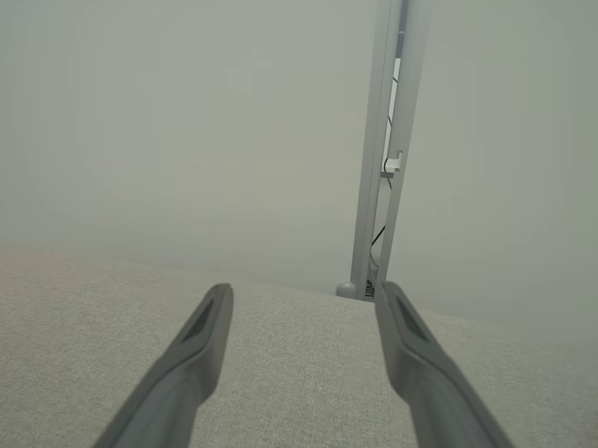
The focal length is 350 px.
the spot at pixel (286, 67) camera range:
60.4 centimetres
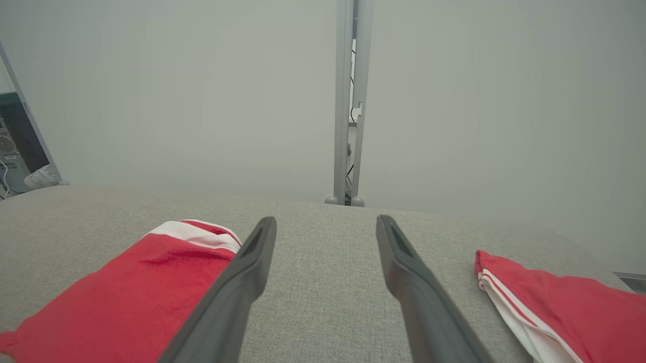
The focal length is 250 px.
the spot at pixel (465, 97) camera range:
55.6 centimetres
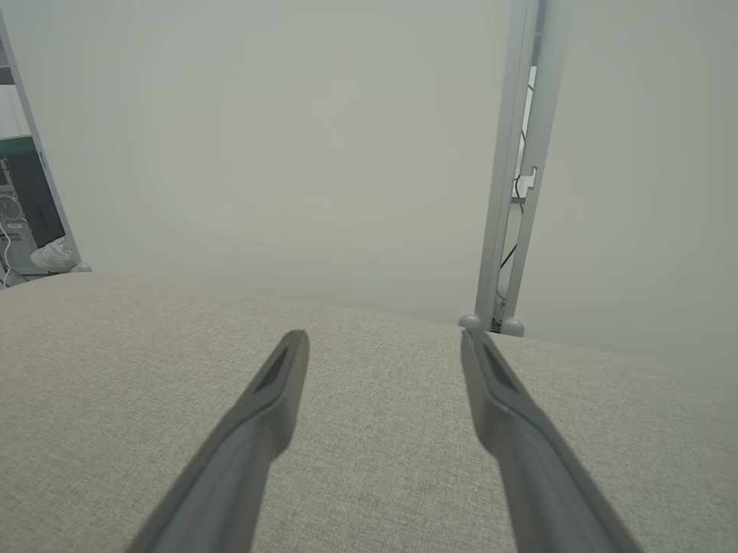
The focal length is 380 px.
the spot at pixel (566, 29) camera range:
50.3 centimetres
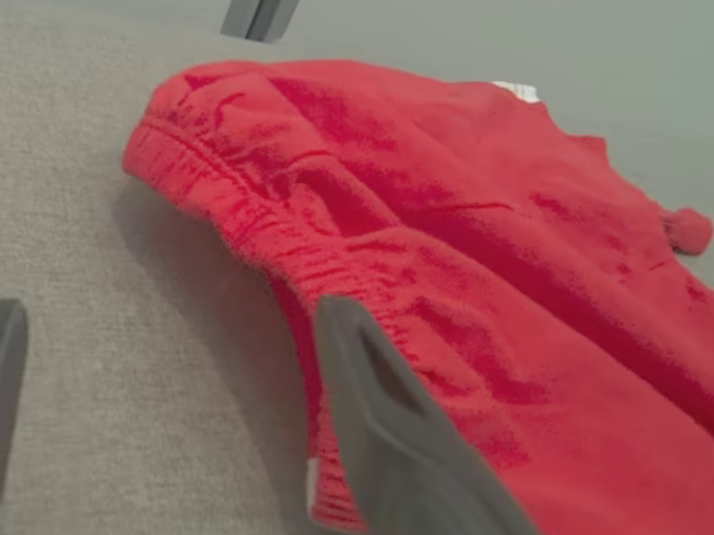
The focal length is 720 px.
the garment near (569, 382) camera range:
20.6 centimetres
